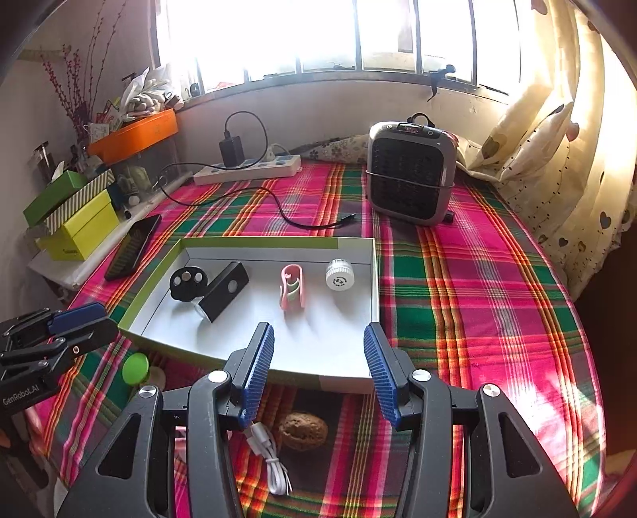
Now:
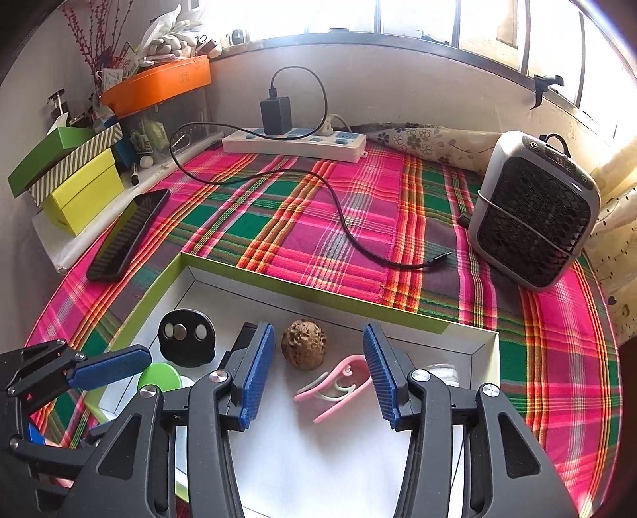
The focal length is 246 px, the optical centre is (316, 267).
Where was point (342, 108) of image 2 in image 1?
[281, 138]
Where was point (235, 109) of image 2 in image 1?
[199, 151]
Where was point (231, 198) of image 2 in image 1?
[206, 212]
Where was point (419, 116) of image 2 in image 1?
[339, 131]
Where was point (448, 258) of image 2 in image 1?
[354, 218]
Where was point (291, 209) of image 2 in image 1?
[248, 211]
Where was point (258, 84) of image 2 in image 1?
[215, 128]
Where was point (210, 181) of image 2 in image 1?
[191, 204]
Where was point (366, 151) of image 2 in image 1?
[301, 167]
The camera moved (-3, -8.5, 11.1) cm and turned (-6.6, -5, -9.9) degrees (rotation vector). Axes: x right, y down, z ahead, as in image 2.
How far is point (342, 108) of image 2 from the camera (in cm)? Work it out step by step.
Same point in image 1: (281, 138)
Lens distortion: too large to triangulate
Depth by eye: about 39.7 cm
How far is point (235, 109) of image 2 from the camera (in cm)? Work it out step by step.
Same point in image 1: (199, 151)
Lens distortion: too large to triangulate
Depth by eye: about 46.1 cm
